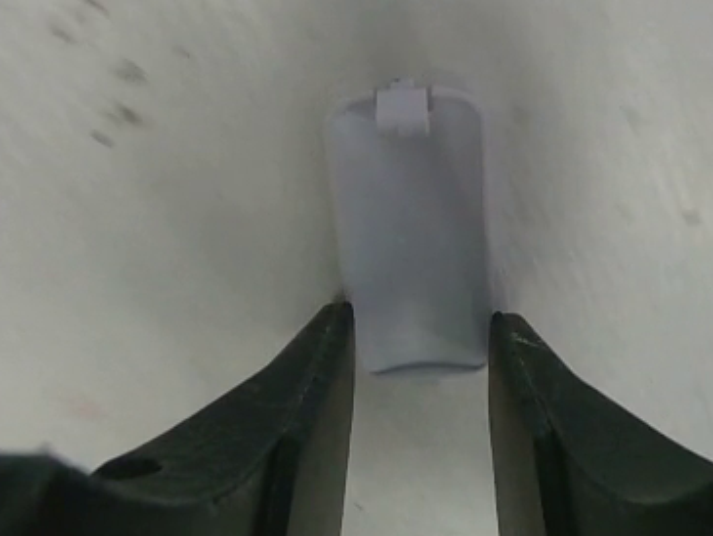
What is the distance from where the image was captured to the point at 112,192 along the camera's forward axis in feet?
0.455

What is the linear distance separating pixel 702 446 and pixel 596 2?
10.6 cm

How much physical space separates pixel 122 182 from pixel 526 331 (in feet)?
0.243

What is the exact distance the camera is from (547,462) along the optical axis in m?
0.076

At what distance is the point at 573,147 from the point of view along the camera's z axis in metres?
0.131

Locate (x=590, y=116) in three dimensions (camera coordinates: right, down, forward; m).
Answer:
(0.040, -0.026, 0.128)

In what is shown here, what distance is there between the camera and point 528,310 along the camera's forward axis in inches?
5.90

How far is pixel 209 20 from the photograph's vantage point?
0.398ft

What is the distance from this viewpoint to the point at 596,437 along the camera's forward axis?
0.082 meters

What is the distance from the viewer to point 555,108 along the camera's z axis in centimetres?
12.7

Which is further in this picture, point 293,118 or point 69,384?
point 69,384

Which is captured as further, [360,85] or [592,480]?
[360,85]

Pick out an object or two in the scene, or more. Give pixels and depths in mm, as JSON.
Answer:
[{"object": "small white battery cover", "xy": [407, 222], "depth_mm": 138}]

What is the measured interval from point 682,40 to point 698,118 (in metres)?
0.015

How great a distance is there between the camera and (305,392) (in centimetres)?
9.9

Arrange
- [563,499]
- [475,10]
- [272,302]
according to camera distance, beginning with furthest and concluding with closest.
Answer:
[272,302] → [475,10] → [563,499]

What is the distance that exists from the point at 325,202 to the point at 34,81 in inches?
2.01

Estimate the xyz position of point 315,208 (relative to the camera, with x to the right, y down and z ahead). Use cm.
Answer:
(-0.7, -1.1, 13.9)
